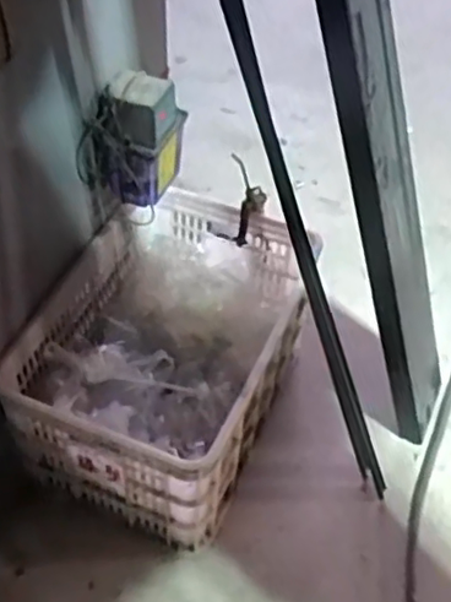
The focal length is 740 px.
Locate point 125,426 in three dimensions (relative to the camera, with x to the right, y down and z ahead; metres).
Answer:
(-0.165, 0.206, 1.205)

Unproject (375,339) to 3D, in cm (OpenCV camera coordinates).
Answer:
(30.0, 7.9, 151.8)

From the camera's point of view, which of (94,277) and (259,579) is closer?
(259,579)

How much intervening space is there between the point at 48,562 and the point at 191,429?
1.071 ft

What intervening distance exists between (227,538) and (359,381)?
1.501 ft

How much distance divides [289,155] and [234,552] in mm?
1113

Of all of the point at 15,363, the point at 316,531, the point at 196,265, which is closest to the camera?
the point at 15,363

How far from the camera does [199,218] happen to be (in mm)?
1411

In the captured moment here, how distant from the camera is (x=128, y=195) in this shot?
4.191 feet

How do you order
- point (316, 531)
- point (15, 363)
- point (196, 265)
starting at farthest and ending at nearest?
point (196, 265)
point (316, 531)
point (15, 363)

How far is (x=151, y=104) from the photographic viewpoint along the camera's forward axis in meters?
1.145

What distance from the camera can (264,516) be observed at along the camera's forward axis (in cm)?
126.9

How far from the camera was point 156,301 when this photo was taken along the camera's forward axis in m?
1.412

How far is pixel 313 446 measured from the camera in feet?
4.447

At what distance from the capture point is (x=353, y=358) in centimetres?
151.7

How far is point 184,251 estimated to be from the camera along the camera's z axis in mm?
1462

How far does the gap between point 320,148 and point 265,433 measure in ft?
2.882

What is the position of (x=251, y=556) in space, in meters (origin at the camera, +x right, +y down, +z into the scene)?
(0.043, 0.426, 1.224)

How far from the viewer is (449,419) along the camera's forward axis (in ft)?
4.606

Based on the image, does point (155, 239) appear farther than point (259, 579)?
Yes

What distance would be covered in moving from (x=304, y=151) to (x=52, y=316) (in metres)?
0.999

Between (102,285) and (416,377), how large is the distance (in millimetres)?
602

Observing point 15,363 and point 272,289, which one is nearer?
point 15,363
